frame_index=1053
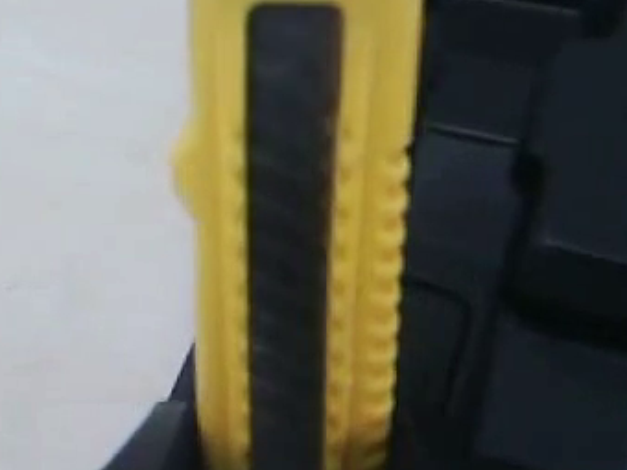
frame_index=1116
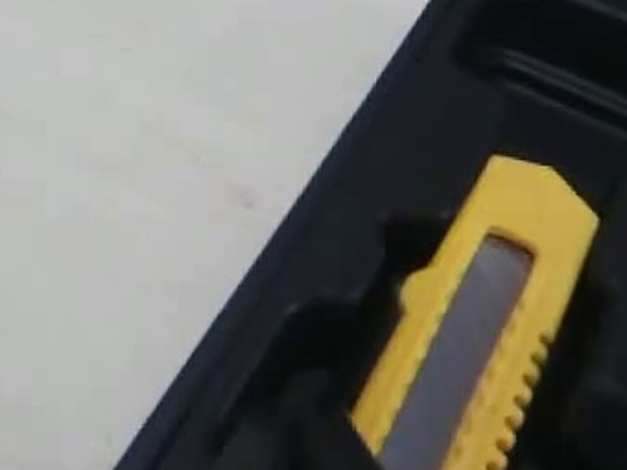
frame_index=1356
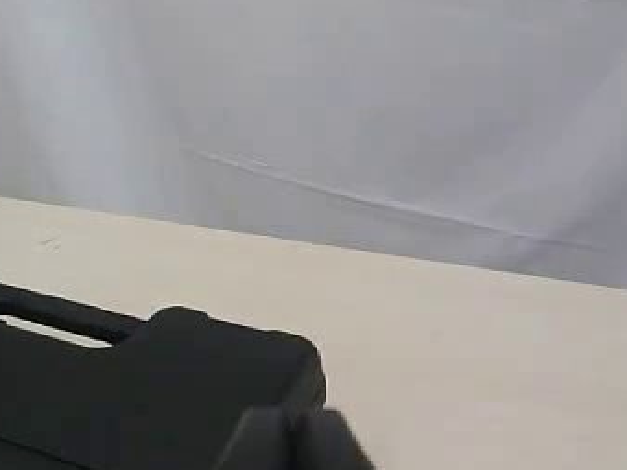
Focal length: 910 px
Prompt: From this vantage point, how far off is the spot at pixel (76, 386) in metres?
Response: Along the camera's viewing axis, the spot at pixel (76, 386) is 0.376 m out.

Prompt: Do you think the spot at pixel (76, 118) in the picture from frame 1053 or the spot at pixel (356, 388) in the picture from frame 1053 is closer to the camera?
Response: Looking at the spot at pixel (76, 118) in the picture from frame 1053 and the spot at pixel (356, 388) in the picture from frame 1053, the camera sits closer to the spot at pixel (356, 388) in the picture from frame 1053.

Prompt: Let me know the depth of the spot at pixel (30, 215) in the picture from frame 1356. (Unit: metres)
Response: The camera is separated from the spot at pixel (30, 215) in the picture from frame 1356 by 0.779 m.

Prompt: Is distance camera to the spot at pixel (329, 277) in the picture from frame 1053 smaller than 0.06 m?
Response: no

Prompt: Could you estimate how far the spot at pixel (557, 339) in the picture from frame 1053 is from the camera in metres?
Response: The range from the camera to the spot at pixel (557, 339) in the picture from frame 1053 is 0.179 m.

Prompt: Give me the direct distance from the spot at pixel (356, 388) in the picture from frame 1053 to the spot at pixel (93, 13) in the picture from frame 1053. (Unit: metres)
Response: The distance from the spot at pixel (356, 388) in the picture from frame 1053 to the spot at pixel (93, 13) in the picture from frame 1053 is 0.187 m.

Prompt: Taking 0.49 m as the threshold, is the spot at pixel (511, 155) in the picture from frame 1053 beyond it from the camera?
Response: no

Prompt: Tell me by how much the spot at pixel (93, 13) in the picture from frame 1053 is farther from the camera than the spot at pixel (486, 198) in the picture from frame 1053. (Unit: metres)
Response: Relative to the camera, the spot at pixel (93, 13) in the picture from frame 1053 is deeper than the spot at pixel (486, 198) in the picture from frame 1053 by 0.064 m.

